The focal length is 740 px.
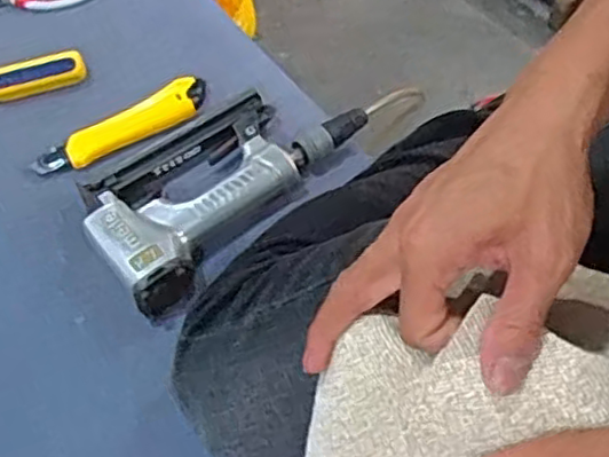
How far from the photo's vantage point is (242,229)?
2.013ft

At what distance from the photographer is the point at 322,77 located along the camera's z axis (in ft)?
5.51

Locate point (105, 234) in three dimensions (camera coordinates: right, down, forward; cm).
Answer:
(-15.3, 0.5, 57.1)

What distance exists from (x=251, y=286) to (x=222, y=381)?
6.2 cm

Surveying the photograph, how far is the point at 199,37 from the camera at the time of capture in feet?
2.42

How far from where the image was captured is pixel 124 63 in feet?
2.33

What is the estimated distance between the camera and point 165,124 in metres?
0.67

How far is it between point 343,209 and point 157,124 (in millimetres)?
224

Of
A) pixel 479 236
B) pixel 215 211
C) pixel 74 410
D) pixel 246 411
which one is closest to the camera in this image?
pixel 479 236

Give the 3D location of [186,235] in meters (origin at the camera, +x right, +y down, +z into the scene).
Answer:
(-0.094, 0.006, 0.586)

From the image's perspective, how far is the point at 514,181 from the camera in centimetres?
30.6

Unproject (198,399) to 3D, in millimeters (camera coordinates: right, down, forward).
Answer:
(-64, 104, 445)

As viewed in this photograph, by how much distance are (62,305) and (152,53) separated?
0.27 meters

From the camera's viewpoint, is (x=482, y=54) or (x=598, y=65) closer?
(x=598, y=65)

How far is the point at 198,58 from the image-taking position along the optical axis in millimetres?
712

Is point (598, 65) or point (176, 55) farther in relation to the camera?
point (176, 55)

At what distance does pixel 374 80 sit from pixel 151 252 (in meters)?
1.23

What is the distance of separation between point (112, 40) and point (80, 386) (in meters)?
0.35

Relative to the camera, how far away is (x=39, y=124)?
67.1 cm

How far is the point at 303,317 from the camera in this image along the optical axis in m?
0.44

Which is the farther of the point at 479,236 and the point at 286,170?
the point at 286,170

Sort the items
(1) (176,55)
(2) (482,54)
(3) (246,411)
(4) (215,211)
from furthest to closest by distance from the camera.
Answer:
(2) (482,54)
(1) (176,55)
(4) (215,211)
(3) (246,411)

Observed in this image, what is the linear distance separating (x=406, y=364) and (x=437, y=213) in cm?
7.8
